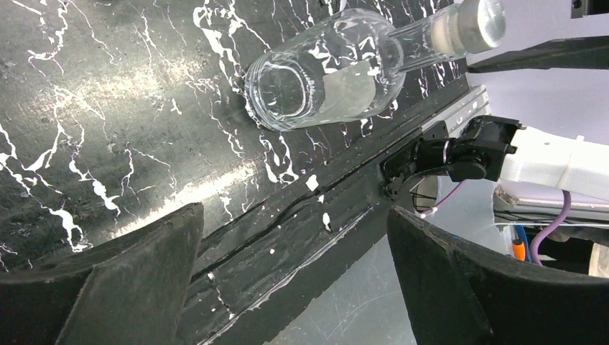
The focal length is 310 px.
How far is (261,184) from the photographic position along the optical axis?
1.190 feet

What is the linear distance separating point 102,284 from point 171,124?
25.3 cm

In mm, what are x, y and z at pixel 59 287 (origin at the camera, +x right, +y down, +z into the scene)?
(-47, 22, 61)

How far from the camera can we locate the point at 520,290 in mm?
61

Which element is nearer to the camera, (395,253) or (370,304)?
(395,253)

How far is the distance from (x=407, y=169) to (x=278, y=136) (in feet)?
0.81

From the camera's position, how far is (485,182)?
0.70 meters

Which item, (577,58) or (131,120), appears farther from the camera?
(131,120)

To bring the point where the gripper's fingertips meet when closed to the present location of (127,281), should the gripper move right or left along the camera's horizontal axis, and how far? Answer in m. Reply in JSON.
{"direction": "left", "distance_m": 0.045}

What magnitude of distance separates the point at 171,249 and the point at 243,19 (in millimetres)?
307

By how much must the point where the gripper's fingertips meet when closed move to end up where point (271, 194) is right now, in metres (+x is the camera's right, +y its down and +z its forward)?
(-0.031, 0.005, 0.222)

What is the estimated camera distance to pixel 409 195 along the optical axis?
20.84 inches

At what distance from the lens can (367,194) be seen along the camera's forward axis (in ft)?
1.55

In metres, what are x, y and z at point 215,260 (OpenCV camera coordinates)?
(-0.091, 0.092, 0.336)

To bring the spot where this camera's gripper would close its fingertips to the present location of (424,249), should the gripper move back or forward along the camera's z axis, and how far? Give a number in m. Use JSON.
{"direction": "back", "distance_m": 0.043}

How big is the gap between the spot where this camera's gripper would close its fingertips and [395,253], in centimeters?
5.0

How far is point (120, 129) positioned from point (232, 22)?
16.5 cm

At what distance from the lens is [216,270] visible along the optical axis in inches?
13.21

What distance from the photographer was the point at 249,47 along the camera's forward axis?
350 millimetres

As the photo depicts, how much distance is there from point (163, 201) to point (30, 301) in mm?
259

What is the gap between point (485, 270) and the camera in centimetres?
7.4

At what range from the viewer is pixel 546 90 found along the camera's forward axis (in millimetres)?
599

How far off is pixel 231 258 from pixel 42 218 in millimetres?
175

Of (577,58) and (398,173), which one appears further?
(398,173)

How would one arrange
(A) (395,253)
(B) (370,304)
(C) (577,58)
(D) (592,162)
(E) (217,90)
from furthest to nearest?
1. (B) (370,304)
2. (D) (592,162)
3. (E) (217,90)
4. (C) (577,58)
5. (A) (395,253)

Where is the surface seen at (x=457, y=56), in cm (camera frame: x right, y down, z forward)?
(10.1, -7.6, 19.7)

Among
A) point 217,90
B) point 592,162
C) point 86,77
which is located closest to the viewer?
point 86,77
